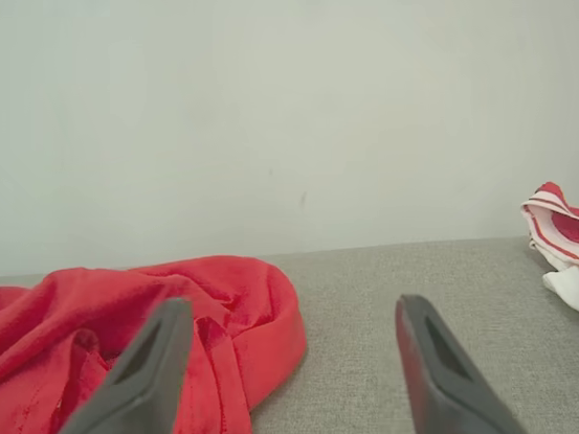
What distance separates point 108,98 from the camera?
60.8cm

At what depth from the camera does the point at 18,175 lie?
65.9 centimetres

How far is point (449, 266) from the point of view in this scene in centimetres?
38.1

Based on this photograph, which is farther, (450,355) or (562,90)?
(562,90)

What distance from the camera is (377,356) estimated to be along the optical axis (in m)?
0.281

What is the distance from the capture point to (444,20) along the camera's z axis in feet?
1.716

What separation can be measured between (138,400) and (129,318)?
21.3 centimetres

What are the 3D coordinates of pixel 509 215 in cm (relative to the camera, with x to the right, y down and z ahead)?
(24.9, -0.2, 57.0)

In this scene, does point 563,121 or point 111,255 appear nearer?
point 563,121

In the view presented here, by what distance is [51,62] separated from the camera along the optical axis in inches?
23.90

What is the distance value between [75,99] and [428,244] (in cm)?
43.4

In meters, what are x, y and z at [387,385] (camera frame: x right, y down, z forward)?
(0.052, 0.088, 0.256)

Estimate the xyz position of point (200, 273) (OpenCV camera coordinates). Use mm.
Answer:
(-58, 36, 331)

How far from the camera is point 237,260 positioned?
0.334 metres

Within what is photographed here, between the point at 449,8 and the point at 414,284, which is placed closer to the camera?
the point at 414,284

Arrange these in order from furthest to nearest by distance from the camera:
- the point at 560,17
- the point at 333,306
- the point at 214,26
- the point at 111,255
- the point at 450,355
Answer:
the point at 111,255 → the point at 214,26 → the point at 560,17 → the point at 333,306 → the point at 450,355

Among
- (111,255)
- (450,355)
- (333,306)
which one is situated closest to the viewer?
(450,355)

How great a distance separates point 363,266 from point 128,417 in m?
0.339

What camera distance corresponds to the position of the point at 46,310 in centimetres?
28.1

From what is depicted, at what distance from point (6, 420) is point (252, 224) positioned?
41.5cm

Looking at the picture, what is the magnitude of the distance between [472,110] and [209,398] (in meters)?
0.434

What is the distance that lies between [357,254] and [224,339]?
184 mm

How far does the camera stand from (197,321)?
0.274m
